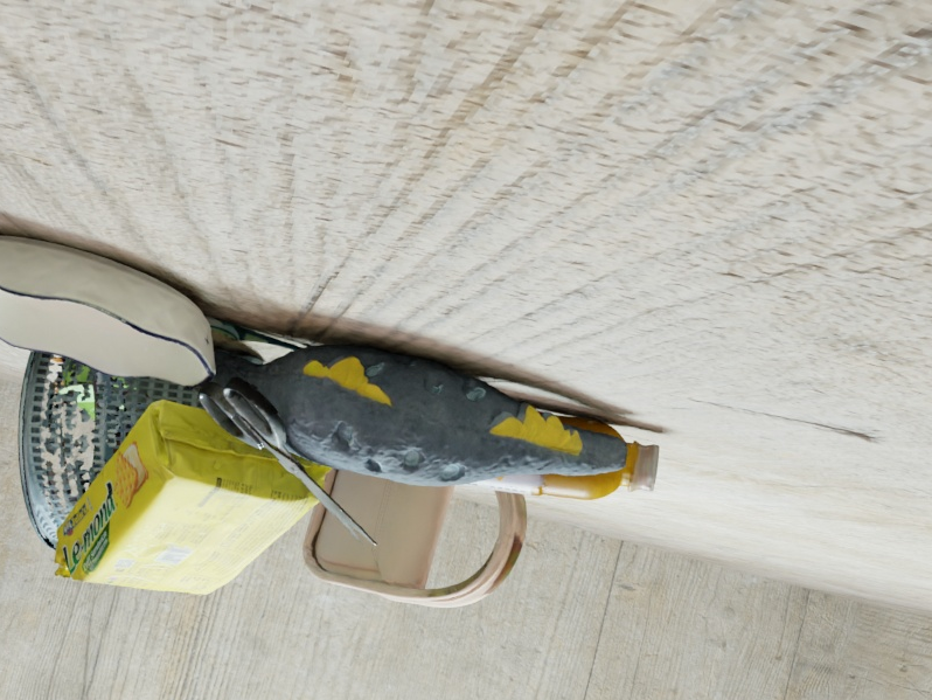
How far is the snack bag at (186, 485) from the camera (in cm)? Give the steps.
Edge pixels: (197, 407), (69, 578)
Real span ~ 17.8 cm
Apparent span = sqrt((197 - 69)**2 + (578 - 407)**2) = 214 px
Focal length ~ 1070 px
Distance = focal length * real span / apparent span = 1070 * 17.8 / 214 = 89.0 cm
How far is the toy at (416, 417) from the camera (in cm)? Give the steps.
Edge pixels: (212, 376), (626, 466)
Real span ~ 31.0 cm
Apparent span = sqrt((626 - 212)**2 + (466 - 376)**2) = 424 px
Distance = focal length * real span / apparent span = 1070 * 31.0 / 424 = 78.2 cm
